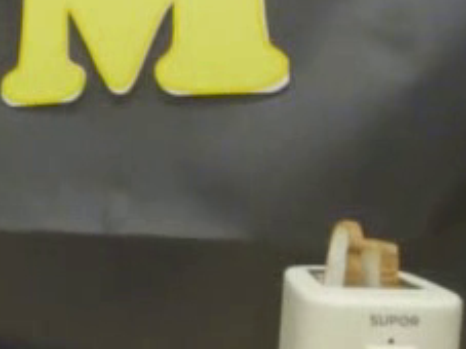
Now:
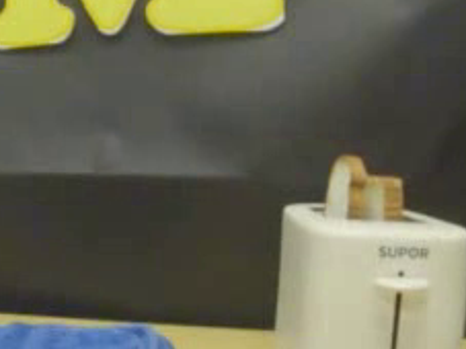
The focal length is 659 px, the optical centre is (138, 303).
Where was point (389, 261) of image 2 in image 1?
[379, 329]
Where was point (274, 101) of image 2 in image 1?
[277, 163]
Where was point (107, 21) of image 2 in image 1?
[117, 80]
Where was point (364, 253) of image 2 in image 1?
[356, 321]
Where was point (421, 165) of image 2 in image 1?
[420, 227]
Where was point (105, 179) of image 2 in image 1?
[114, 236]
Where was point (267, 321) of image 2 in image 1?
out of view
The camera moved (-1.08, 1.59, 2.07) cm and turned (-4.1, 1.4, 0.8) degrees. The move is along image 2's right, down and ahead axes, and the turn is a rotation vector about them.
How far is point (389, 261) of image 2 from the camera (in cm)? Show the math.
Match in image 1: (379, 329)
Lens distortion: too large to triangulate
Depth by eye ≈ 40.1 cm
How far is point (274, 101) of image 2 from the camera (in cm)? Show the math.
Match in image 1: (277, 163)
Lens distortion: too large to triangulate
Depth by eye ≈ 61.4 cm
